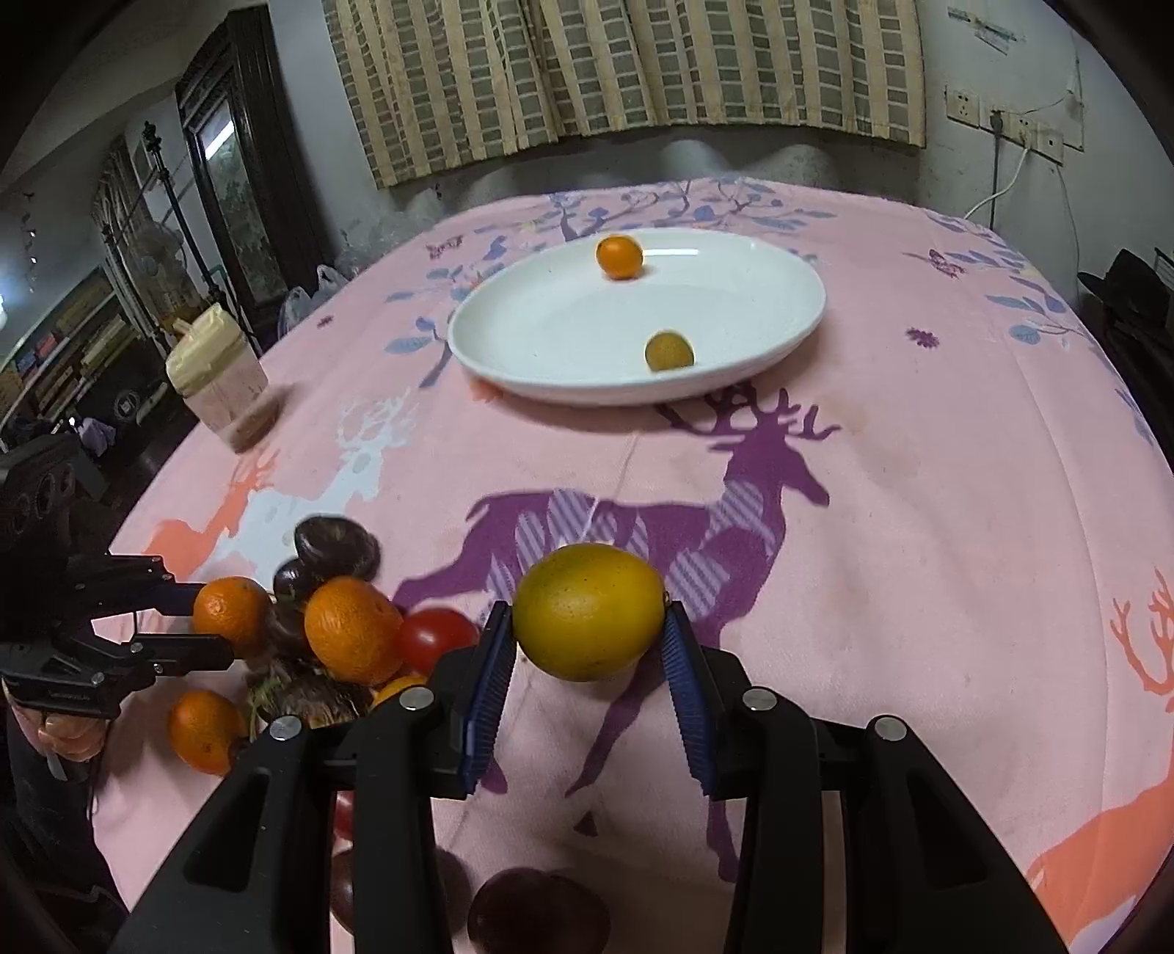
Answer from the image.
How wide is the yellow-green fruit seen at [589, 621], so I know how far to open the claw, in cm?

4.0 cm

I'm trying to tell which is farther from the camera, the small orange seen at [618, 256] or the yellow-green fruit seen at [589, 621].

The small orange

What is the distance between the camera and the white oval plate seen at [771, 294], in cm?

27.9 cm

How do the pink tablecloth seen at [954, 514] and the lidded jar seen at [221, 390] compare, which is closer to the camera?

The pink tablecloth

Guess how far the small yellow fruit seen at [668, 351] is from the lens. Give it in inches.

8.9 in

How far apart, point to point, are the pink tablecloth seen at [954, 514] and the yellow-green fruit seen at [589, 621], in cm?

17.0 cm

